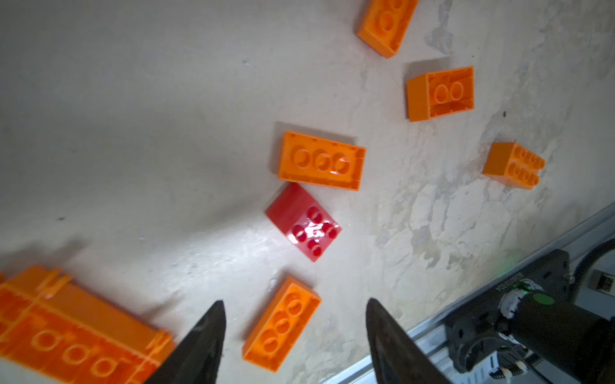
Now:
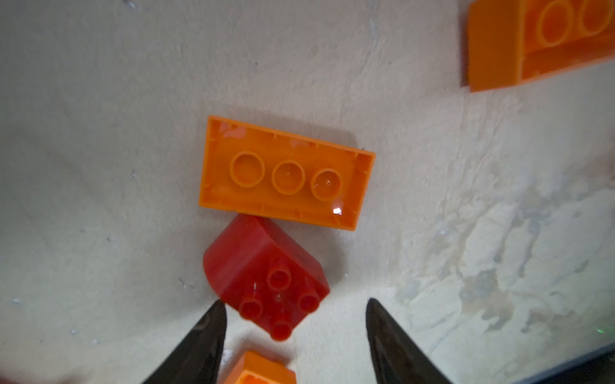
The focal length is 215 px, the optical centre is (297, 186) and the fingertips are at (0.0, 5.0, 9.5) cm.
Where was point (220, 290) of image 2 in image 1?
[280, 226]
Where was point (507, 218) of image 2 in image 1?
[432, 193]
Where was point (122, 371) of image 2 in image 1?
[201, 295]
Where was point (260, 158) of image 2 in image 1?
[311, 151]
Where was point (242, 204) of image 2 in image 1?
[300, 176]
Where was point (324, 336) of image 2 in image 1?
[334, 270]
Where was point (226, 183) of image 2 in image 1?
[291, 165]
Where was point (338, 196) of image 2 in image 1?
[348, 172]
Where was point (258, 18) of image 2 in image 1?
[309, 76]
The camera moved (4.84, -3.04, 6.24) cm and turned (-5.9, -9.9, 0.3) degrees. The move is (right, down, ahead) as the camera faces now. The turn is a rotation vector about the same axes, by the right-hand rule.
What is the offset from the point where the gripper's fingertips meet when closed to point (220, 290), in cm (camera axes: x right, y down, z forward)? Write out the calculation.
In image 1: (280, 226)
Lens distortion: small
With the camera's turn undone = (280, 226) rotated by (5.9, 9.9, -0.3) degrees = (317, 203)
Shift in x = 317 - 220 = 97 px
Pixels from centre = 317 - 297 = 20 px
Depth = (focal length * move right - pixels from centre * move ahead) / shift = (215 * 4.84 - 20 * 6.24) / 97 = (1040.6 - 124.8) / 97 = 915.8 / 97 = 9.4 cm
Right of the camera ~ -3.4 cm
Down from the camera ~ 4.3 cm
From the fingertips = (right, down, depth) - fingertips = (-3.4, 4.3, 9.4) - (0.0, 5.0, 9.5) = (-3.4, -0.7, -0.1) cm
Between the fingers? maybe
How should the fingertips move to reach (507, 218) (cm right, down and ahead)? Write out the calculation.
In image 1: (432, 193)
Lens distortion: small
With the camera's turn undone = (432, 193) rotated by (5.9, 9.9, -0.3) degrees = (491, 169)
Shift in y = 169 - 218 = -49 px
Pixels from centre = 169 - 186 = -17 px
Depth = (focal length * move down - pixels from centre * move ahead) / shift = (215 * (-3.04) - (-17) * 6.24) / (-49) = (-653.6 - (-106.08)) / (-49) = -547.52 / (-49) = 11.2 cm
Right of the camera = (x - centre x) * depth / focal length = (507 - 297) * 11.2 / 215 = 10.9 cm
Down from the camera = (y - centre y) * depth / focal length = (218 - 186) * 11.2 / 215 = 1.7 cm
From the fingertips = (right, down, depth) - fingertips = (10.9, 1.7, 11.2) - (0.0, 5.0, 9.5) = (10.9, -3.3, 1.7) cm
Between the fingers? no
